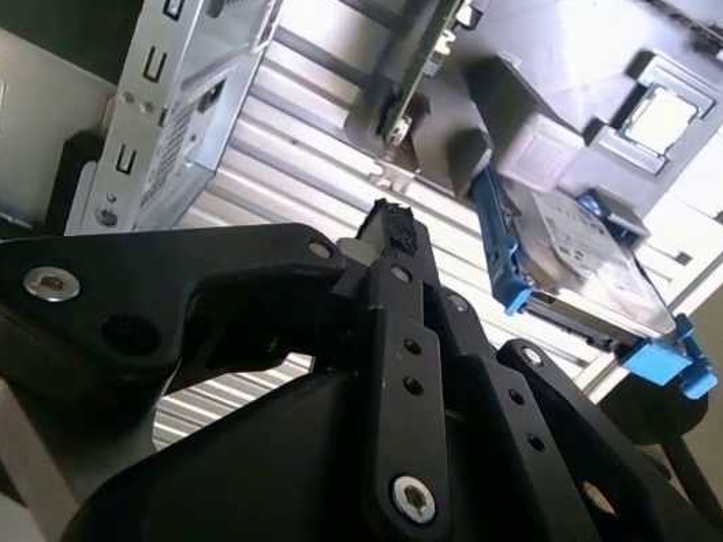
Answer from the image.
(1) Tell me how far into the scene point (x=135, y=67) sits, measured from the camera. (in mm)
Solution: 178 mm
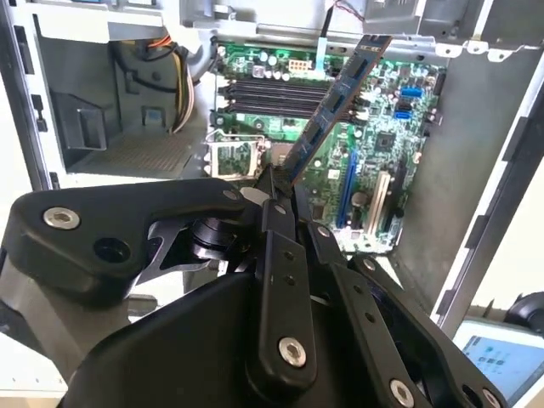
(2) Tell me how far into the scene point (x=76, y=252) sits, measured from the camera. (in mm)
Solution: 64 mm
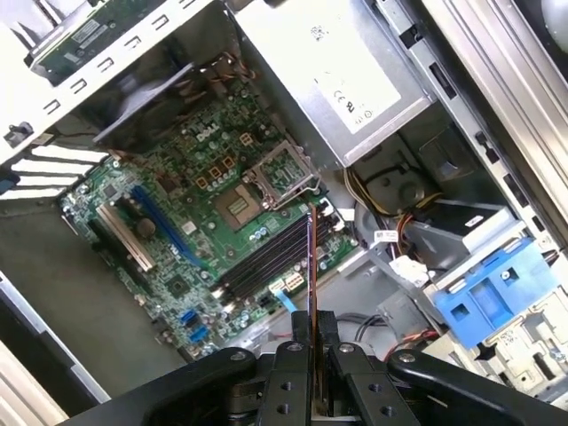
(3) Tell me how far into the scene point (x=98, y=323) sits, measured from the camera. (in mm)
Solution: 323 mm
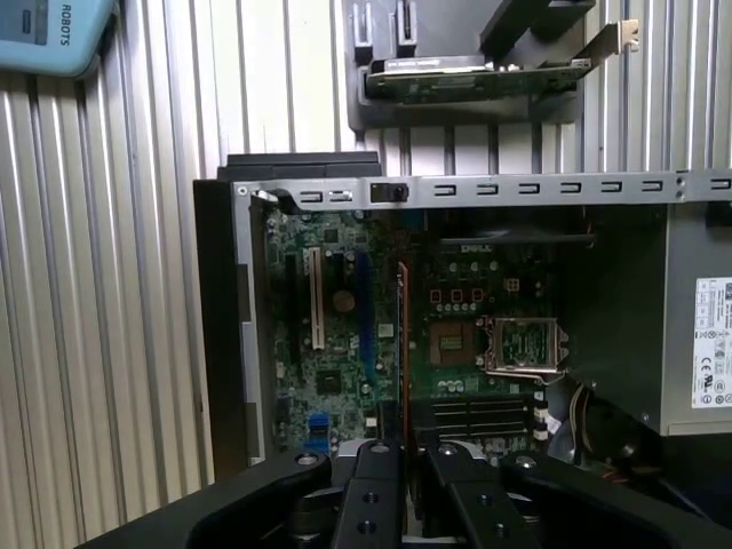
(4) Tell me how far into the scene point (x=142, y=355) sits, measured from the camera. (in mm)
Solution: 407 mm
